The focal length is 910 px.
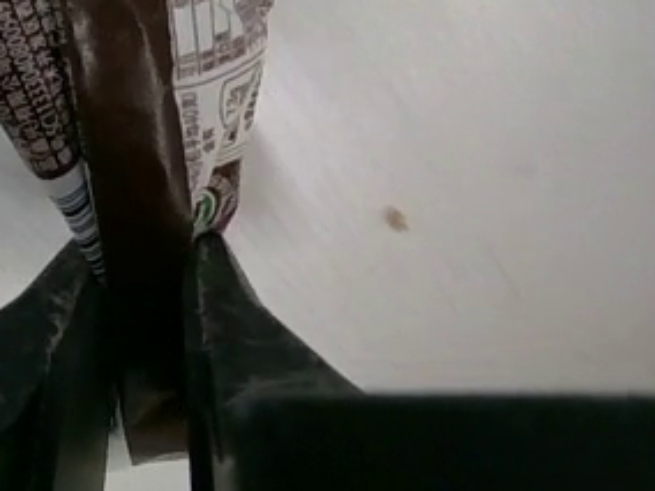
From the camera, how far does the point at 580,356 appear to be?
9.32 inches

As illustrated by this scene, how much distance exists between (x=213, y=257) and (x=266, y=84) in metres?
0.057

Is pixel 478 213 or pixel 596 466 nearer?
pixel 596 466

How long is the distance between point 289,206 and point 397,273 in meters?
0.032

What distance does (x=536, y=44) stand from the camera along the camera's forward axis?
17.8cm

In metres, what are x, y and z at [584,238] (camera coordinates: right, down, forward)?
(0.056, -0.002, 0.212)

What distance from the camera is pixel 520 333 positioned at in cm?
22.8

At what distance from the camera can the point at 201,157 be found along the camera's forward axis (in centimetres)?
11.6

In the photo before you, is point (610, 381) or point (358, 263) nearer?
point (358, 263)

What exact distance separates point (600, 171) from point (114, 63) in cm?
12.8

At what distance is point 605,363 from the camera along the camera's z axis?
23.9cm

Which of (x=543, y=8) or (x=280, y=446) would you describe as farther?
(x=543, y=8)

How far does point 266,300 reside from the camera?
209 millimetres

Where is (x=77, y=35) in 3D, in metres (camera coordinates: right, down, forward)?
(-0.029, -0.024, 0.101)

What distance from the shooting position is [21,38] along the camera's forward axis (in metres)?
0.103

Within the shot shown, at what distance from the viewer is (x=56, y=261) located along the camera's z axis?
4.87 inches

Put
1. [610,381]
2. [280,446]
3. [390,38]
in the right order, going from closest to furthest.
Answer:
[280,446], [390,38], [610,381]

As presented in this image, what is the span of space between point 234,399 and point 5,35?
0.054m

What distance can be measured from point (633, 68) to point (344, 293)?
77mm

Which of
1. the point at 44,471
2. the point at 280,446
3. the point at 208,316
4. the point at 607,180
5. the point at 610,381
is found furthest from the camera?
the point at 610,381

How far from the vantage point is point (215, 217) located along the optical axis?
126 millimetres

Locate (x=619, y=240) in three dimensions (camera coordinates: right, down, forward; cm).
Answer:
(6.4, -0.2, 21.4)

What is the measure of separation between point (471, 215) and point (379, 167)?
25mm
